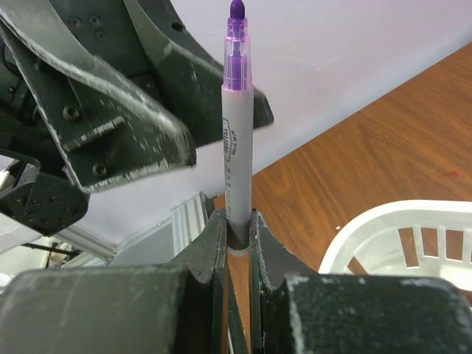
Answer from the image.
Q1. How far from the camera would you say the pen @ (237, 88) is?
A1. ~94 mm.

